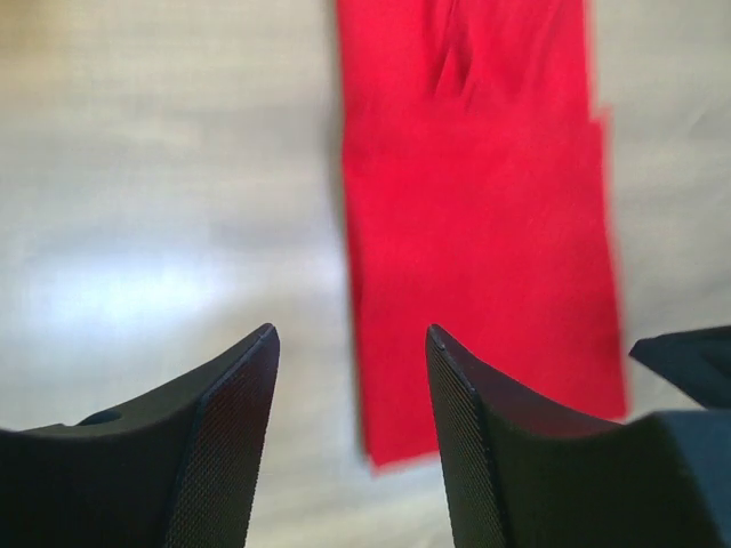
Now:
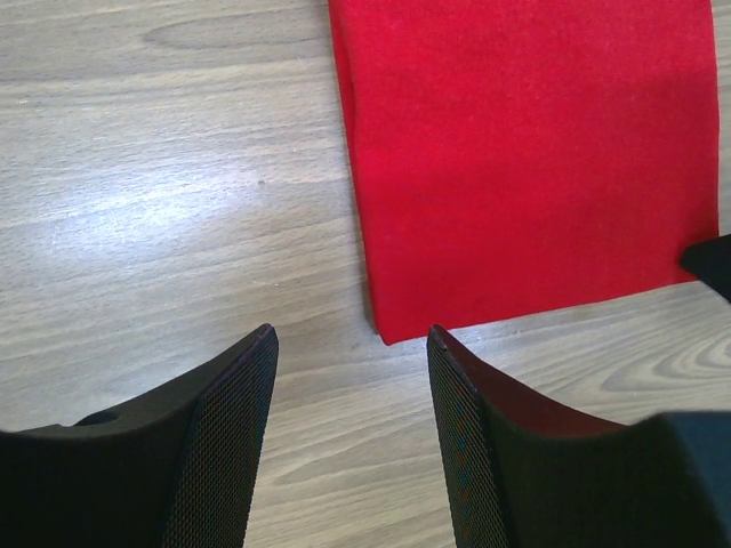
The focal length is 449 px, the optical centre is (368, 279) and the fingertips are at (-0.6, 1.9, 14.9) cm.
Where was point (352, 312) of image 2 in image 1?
[346, 448]
